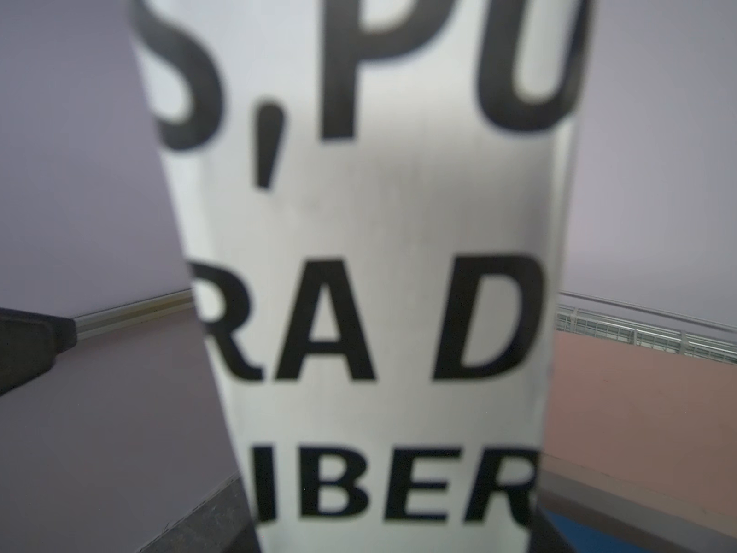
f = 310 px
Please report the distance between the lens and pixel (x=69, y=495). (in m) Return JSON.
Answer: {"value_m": 0.537}
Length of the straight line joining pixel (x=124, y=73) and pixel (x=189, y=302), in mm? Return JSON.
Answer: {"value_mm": 345}
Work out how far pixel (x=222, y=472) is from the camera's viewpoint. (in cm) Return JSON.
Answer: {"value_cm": 70.4}
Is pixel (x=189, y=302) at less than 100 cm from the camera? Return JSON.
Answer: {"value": true}
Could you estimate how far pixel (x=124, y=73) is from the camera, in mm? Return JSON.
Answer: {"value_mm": 491}
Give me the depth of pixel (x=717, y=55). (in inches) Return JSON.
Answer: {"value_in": 12.1}
